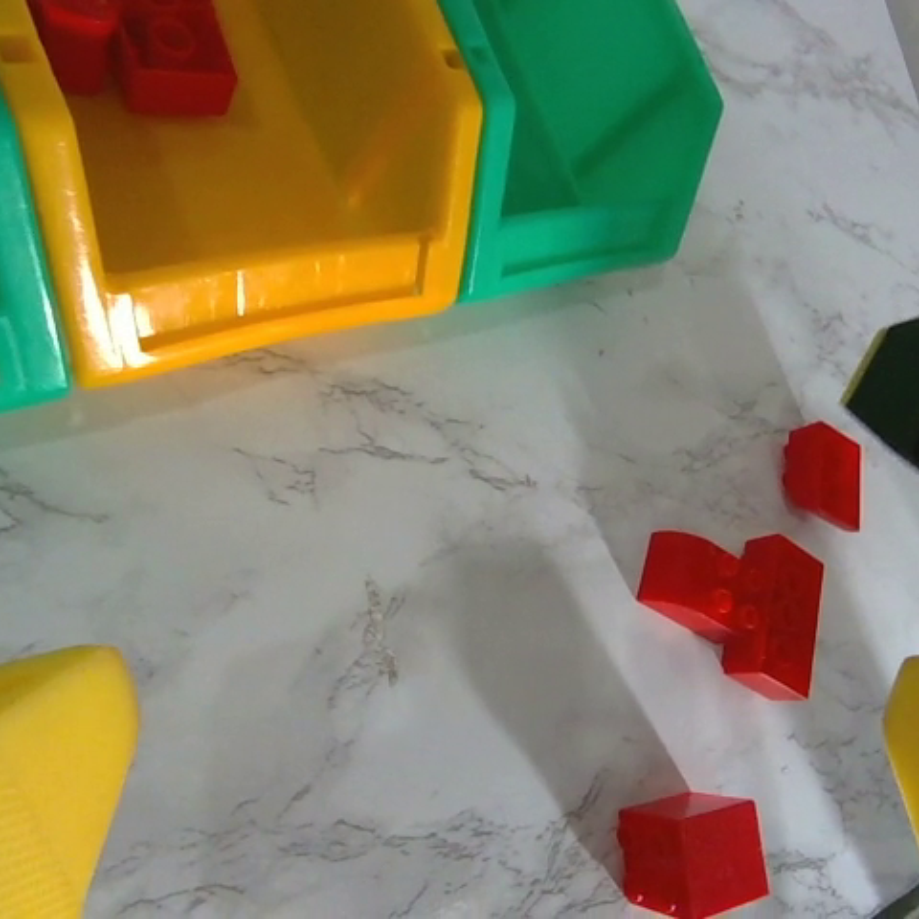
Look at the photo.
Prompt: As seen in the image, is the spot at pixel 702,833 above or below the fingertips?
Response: below

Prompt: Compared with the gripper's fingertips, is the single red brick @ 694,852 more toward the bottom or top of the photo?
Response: bottom

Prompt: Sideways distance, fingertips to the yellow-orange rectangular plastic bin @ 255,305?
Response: 7.3 cm to the left

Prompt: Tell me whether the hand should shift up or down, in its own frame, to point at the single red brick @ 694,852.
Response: down

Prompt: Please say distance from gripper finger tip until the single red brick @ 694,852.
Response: approx. 19.3 cm

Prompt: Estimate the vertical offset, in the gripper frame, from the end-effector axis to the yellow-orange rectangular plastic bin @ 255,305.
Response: 0.6 cm up

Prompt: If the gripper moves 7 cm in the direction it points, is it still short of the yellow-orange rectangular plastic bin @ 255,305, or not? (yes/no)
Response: yes

